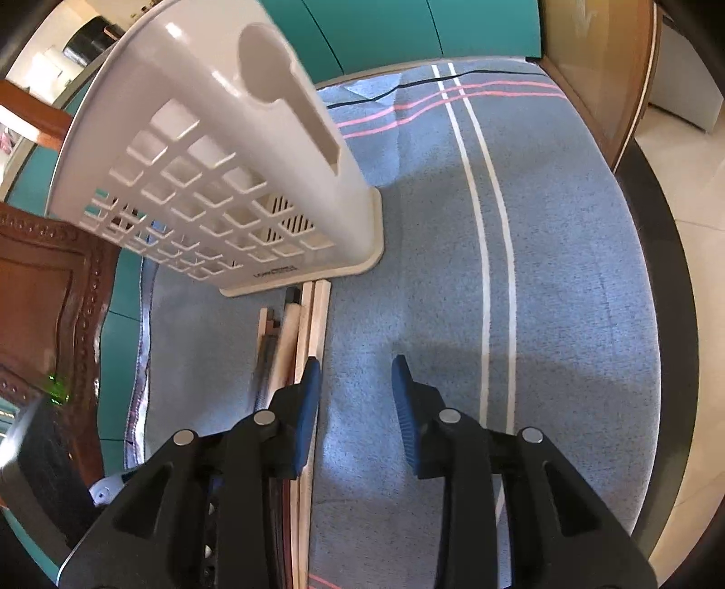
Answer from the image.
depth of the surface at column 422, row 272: 142 millimeters
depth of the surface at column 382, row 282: 150 millimeters
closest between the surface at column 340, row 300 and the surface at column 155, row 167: The surface at column 155, row 167
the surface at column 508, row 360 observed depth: 112 millimeters
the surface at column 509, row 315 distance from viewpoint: 116 millimeters
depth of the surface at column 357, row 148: 185 millimeters
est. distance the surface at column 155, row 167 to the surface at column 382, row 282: 121 millimeters
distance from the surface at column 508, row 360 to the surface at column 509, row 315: 21 millimeters
